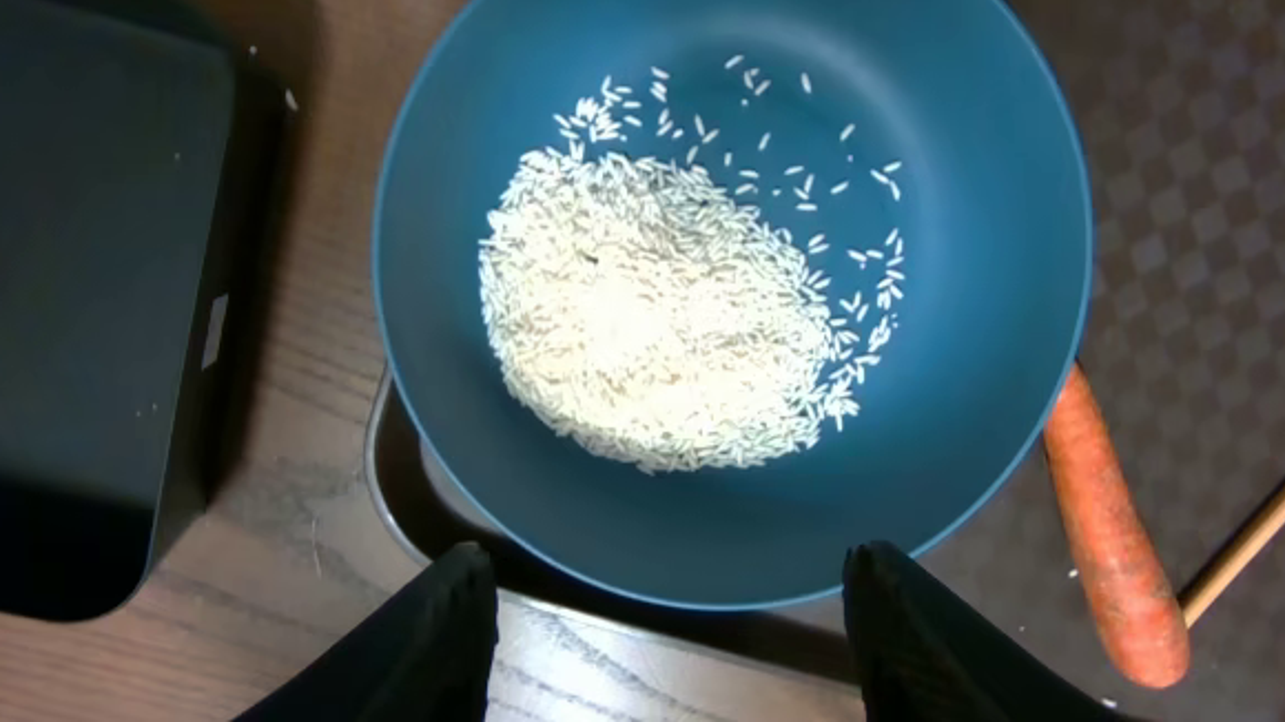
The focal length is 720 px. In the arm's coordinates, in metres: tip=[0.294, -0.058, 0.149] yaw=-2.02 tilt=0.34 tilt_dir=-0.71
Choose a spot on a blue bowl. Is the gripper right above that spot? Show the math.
Blue bowl: at (840, 3)
Where the gripper would land: (629, 370)
Gap right in the picture: about 0.062 m
Gap up in the picture: about 0.114 m
Picture right, in the arm's axes = (cos(yaw), sin(yaw)) = (cos(-2.02), sin(-2.02)) = (-0.434, -0.901)
Picture up, in the arm's axes = (-sin(yaw), cos(yaw)) = (0.901, -0.434)
Move = gap right * picture right + gap up * picture up = 0.062 * (-0.434, -0.901) + 0.114 * (0.901, -0.434) = (0.076, -0.105) m
Target = tip + move = (0.294, -0.058) + (0.076, -0.105) = (0.370, -0.163) m
Length of the move = sqrt(0.076^2 + (-0.105)^2) = 0.130 m
Lined up (within 0.02 m)? 0.130 >= 0.02, so no
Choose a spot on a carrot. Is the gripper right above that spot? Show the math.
Carrot: at (1137, 614)
Where the gripper would land: (629, 370)
Gap right in the picture: about 0.176 m
Gap up in the picture: about -0.085 m
Picture right, in the arm's axes = (cos(yaw), sin(yaw)) = (cos(-2.02), sin(-2.02)) = (-0.434, -0.901)
Picture up, in the arm's axes = (-sin(yaw), cos(yaw)) = (0.901, -0.434)
Move = gap right * picture right + gap up * picture up = 0.176 * (-0.434, -0.901) + (-0.085) * (0.901, -0.434) = (-0.153, -0.122) m
Target = tip + move = (0.294, -0.058) + (-0.153, -0.122) = (0.141, -0.180) m
Length of the move = sqrt((-0.153)^2 + (-0.122)^2) = 0.196 m
Lined up (within 0.02 m)? 0.196 >= 0.02, so no
